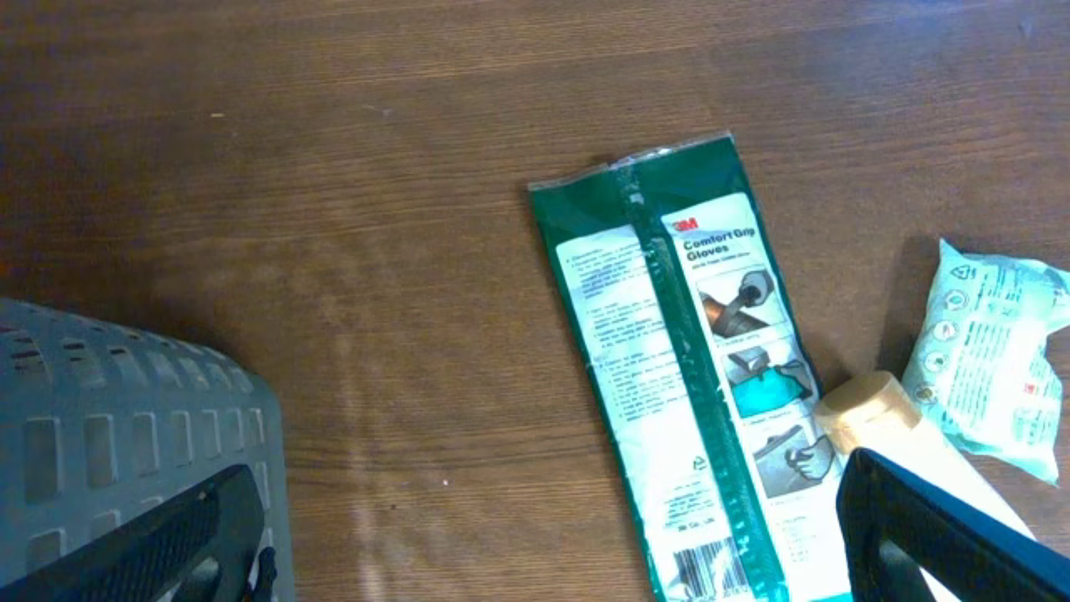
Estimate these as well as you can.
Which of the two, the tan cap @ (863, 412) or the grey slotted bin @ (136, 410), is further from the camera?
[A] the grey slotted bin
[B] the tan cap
B

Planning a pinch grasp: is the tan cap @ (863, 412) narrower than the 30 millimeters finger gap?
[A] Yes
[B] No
B

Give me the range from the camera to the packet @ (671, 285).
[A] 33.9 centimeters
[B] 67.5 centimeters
A

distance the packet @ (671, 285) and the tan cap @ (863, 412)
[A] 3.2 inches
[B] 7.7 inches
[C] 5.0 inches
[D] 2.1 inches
C

